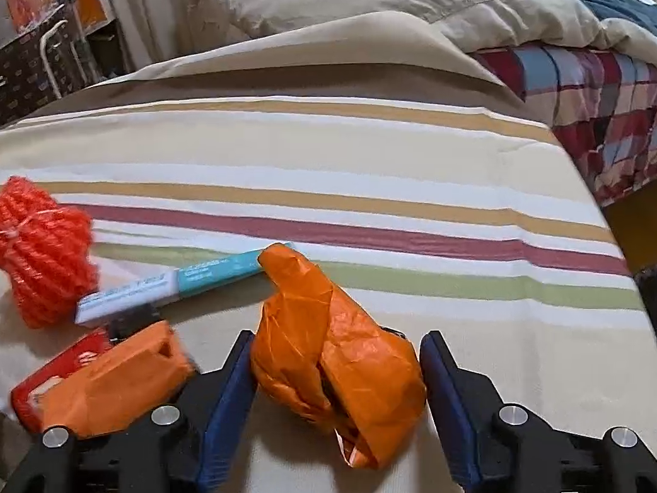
the orange paper wad at (321, 357) broader than 20 millimeters Answer: Yes.
depth from camera for the orange paper wad at (321, 357)
(Unit: millimeters) Number only. Answer: 94
